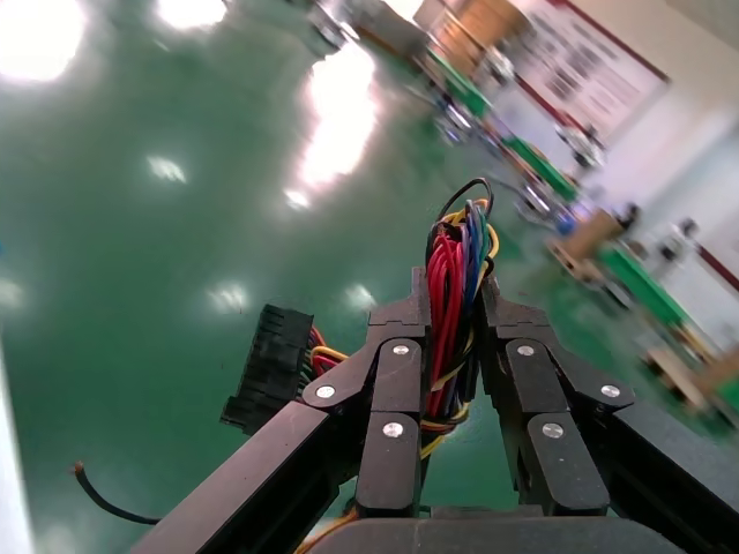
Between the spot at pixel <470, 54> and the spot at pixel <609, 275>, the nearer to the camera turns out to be the spot at pixel <609, 275>.
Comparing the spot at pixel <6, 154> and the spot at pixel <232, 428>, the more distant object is the spot at pixel <6, 154>.
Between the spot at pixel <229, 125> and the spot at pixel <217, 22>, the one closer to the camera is the spot at pixel <229, 125>.
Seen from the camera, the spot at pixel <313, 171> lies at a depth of 3.50 metres.
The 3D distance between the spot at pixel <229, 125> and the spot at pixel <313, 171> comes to 0.60 metres.
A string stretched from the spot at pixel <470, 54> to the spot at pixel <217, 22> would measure 4.64 metres.
